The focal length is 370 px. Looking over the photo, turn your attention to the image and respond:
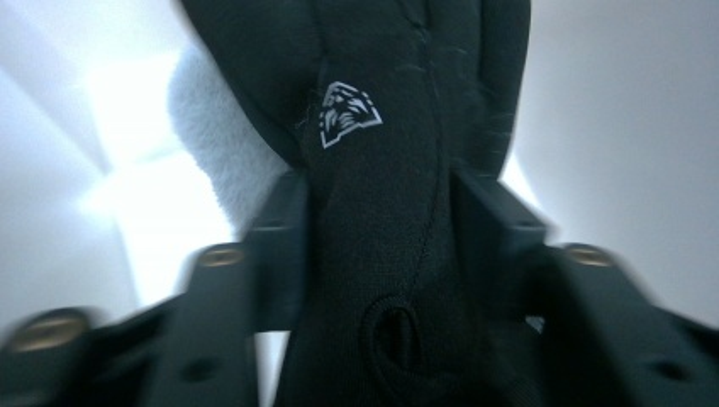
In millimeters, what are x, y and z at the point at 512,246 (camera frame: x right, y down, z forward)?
(33, 9, 79)

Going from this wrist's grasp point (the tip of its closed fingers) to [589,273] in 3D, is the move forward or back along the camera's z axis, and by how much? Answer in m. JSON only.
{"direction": "back", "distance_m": 0.043}

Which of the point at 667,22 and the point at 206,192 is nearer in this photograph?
the point at 206,192

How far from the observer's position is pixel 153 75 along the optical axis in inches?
7.98

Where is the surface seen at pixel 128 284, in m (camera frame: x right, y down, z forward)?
(-0.113, 0.039, 0.178)

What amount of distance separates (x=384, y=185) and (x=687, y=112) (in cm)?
25.4

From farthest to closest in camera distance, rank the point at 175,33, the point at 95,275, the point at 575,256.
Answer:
the point at 175,33 → the point at 95,275 → the point at 575,256

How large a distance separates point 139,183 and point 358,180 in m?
0.147

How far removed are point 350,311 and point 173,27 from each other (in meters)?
0.208

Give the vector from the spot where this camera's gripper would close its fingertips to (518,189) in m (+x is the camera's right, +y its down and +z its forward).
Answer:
(0.081, -0.010, 0.100)

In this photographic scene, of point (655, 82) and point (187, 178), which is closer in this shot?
point (187, 178)

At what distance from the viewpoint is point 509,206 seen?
8.7 cm

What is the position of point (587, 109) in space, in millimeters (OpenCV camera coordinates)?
(143, -59, 229)

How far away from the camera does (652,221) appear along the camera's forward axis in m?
0.214

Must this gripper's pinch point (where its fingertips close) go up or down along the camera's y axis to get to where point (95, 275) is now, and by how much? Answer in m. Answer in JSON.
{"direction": "down", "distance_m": 0.033}

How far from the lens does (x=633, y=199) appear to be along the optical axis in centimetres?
21.7

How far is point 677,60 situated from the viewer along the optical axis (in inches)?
9.67

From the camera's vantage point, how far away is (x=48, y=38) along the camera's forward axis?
0.202 meters

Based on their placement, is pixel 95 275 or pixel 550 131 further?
pixel 550 131

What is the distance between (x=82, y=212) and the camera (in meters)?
0.183

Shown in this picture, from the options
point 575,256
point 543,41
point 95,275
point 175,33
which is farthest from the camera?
point 543,41

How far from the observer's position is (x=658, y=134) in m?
0.230

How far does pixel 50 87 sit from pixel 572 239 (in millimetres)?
298

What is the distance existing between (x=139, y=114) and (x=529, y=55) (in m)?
0.236

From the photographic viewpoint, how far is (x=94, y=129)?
0.194 metres

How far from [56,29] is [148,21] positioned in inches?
1.91

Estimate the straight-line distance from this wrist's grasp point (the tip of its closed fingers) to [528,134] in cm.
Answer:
14.9
